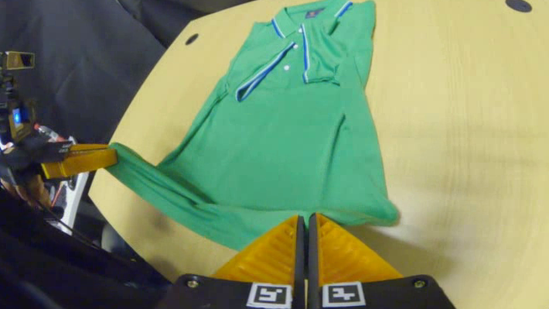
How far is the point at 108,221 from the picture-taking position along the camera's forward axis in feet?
1.577

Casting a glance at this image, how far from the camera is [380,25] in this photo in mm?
336

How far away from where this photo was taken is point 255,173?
0.327 meters

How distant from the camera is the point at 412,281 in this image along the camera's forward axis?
0.067m

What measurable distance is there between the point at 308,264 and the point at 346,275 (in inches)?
0.73

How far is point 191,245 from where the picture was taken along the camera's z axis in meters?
0.332

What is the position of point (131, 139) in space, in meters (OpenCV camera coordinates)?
(-0.363, -0.026, 0.559)

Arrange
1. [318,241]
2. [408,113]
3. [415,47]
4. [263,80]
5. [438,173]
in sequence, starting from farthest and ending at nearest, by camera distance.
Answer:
[263,80] > [415,47] > [408,113] > [438,173] > [318,241]

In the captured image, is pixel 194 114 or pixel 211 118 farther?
pixel 194 114

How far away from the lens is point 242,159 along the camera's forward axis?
1.140 ft

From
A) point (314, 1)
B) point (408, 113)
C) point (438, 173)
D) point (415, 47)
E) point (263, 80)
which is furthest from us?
point (314, 1)

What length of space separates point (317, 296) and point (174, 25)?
1046 mm

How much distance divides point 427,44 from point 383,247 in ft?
1.025

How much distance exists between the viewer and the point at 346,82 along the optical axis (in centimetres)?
31.1

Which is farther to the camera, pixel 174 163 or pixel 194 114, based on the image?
pixel 194 114

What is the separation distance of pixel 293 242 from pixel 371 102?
0.786ft

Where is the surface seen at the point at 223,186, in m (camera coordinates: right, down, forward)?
(-0.072, 0.052, 0.344)

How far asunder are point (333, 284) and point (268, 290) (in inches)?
0.87

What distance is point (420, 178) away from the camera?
0.225 meters

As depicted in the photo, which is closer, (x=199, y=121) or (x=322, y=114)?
(x=322, y=114)

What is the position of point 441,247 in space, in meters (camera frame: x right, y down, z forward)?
(0.153, 0.111, 0.186)

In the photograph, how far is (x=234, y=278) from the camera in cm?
8.8

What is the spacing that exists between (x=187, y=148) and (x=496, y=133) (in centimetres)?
45.0
